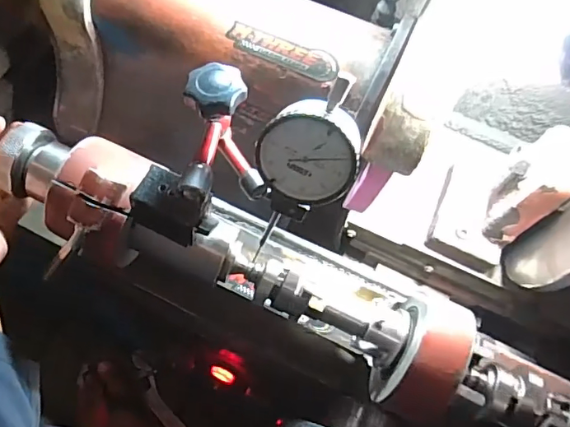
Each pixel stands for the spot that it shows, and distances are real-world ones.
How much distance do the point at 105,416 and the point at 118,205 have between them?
589 millimetres

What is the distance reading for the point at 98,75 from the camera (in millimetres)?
490

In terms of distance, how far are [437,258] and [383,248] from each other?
0.053 metres

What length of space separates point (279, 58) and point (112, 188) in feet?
0.597

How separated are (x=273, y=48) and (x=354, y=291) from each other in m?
0.206

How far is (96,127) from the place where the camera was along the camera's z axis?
53.3 cm

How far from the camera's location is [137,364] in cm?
83.8

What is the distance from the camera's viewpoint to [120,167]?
0.339 meters

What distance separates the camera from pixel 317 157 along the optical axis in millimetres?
277

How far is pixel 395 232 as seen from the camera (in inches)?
19.85

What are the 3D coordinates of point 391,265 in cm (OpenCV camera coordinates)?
(10.5, 5.3, 53.1)

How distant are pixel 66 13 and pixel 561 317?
0.540 metres

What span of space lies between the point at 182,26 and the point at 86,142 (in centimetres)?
13.9

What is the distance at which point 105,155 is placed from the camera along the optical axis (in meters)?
0.338

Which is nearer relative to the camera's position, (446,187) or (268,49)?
(268,49)

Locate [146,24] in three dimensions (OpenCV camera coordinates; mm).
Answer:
(-122, -166, 412)

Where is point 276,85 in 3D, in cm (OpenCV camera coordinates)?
(-1.0, -10.7, 41.1)

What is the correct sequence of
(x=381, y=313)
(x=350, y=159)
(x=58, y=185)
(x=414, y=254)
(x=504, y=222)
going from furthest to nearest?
(x=414, y=254) → (x=504, y=222) → (x=381, y=313) → (x=58, y=185) → (x=350, y=159)

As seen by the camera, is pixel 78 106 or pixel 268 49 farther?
pixel 78 106

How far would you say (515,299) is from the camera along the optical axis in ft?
1.635

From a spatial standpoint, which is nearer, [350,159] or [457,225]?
[350,159]

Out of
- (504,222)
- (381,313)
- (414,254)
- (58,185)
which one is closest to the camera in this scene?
(58,185)

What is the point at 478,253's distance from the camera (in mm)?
480
